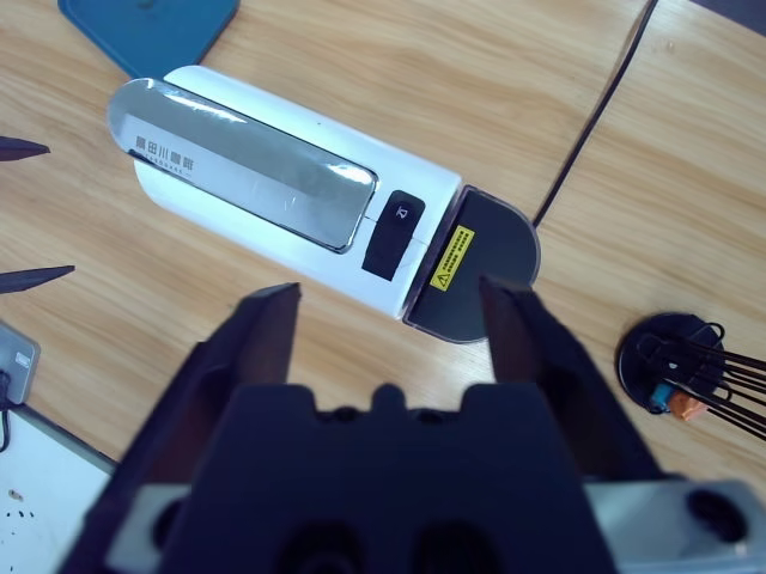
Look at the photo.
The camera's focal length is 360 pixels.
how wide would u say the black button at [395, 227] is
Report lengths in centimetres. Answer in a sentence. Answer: The breadth of the black button at [395, 227] is about 2.0 cm.
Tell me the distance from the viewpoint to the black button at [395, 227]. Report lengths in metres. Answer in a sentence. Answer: The depth of the black button at [395, 227] is 0.193 m.
